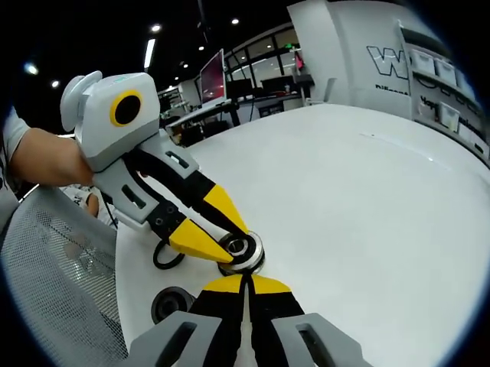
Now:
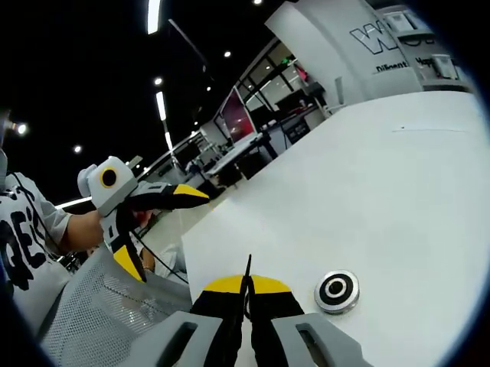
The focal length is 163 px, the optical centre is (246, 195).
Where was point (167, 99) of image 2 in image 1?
[156, 48]
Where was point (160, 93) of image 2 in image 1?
[153, 40]
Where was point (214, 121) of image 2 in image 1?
[195, 80]
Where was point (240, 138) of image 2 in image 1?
[209, 100]
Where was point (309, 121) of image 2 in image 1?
[287, 106]
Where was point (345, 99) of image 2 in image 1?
[330, 98]
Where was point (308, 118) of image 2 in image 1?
[286, 103]
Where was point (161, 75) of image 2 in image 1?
[160, 23]
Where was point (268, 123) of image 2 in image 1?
[246, 96]
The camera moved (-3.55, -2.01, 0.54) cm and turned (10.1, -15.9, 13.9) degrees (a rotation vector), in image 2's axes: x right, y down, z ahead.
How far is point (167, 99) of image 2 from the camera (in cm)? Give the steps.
In image 1: (156, 48)
Lens distortion: too large to triangulate
Depth ~ 247.0 cm
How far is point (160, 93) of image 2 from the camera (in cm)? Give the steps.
In image 1: (153, 40)
Lens distortion: too large to triangulate
Depth ~ 195.3 cm
